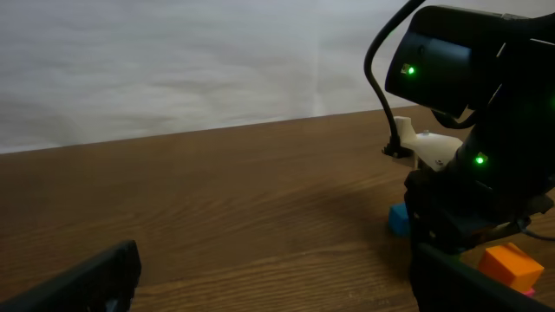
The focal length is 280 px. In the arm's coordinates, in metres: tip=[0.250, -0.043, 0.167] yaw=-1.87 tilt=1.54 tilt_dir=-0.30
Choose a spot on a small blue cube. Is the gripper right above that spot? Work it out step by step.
Small blue cube: at (400, 225)
Going straight down, the gripper lands: below the image
Gap right in the image ≈ 0.138 m
Gap up in the image ≈ 0.197 m
Image right, in the arm's axes = (cos(yaw), sin(yaw)) = (cos(-1.87), sin(-1.87)) = (-0.295, -0.956)
Image up, in the arm's axes = (-sin(yaw), cos(yaw)) = (0.956, -0.295)
Move = gap right * image right + gap up * image up = 0.138 * (-0.295, -0.956) + 0.197 * (0.956, -0.295) = (0.148, -0.190) m
Target = tip + move = (0.250, -0.043) + (0.148, -0.190) = (0.398, -0.233) m
Distance to move = sqrt(0.148^2 + (-0.190)^2) = 0.241 m
Lined up (within 0.02 m)? 0.241 >= 0.02, so no
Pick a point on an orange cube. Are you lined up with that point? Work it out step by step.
Orange cube: at (506, 264)
Going straight down, the gripper lands: below the image
Gap right in the image ≈ 0.176 m
Gap up in the image ≈ 0.096 m
Image right, in the arm's axes = (cos(yaw), sin(yaw)) = (cos(-1.87), sin(-1.87)) = (-0.295, -0.956)
Image up, in the arm's axes = (-sin(yaw), cos(yaw)) = (0.956, -0.295)
Move = gap right * image right + gap up * image up = 0.176 * (-0.295, -0.956) + 0.096 * (0.956, -0.295) = (0.040, -0.197) m
Target = tip + move = (0.250, -0.043) + (0.040, -0.197) = (0.290, -0.240) m
Distance to move = sqrt(0.040^2 + (-0.197)^2) = 0.201 m
Lined up (within 0.02 m)? 0.201 >= 0.02, so no
